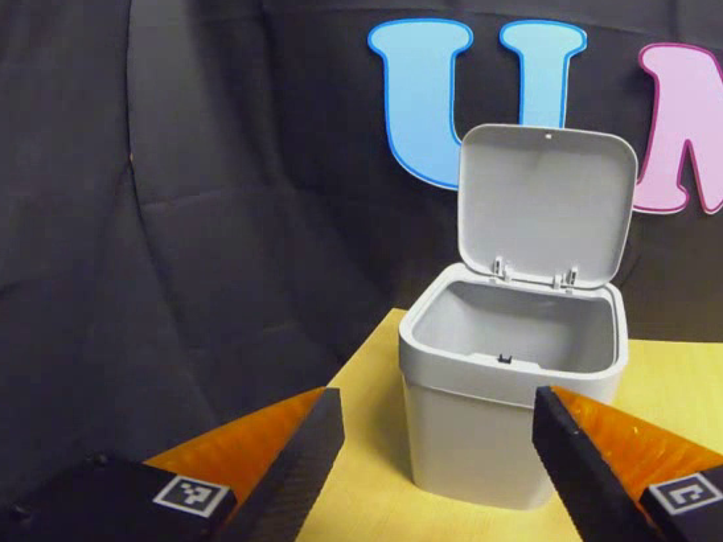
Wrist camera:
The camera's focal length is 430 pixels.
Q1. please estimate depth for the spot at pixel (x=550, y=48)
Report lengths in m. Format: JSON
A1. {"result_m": 0.501}

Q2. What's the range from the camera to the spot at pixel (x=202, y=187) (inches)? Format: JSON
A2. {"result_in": 29.9}

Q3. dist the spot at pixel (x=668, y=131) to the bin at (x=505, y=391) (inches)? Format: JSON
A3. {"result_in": 20.4}

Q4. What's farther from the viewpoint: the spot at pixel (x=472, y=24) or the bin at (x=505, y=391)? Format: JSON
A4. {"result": "spot at pixel (x=472, y=24)"}

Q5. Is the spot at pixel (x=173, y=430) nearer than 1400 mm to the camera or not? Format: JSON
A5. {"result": true}

